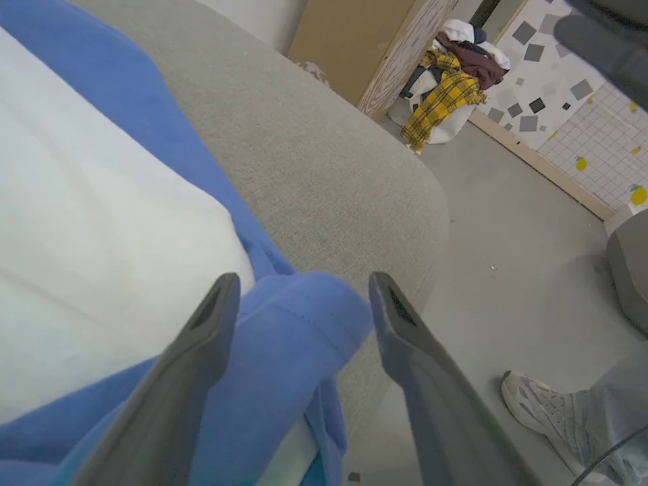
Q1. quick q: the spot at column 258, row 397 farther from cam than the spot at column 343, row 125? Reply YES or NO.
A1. NO

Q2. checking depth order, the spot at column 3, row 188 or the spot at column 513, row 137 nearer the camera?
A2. Pretty sure it's the spot at column 3, row 188.

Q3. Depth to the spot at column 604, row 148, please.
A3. I'd estimate 1772mm.

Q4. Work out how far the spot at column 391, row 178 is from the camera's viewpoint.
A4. I'd say 343mm.

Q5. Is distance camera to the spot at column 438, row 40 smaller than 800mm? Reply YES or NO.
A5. NO

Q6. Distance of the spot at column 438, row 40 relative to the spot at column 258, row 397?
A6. Around 1407mm.

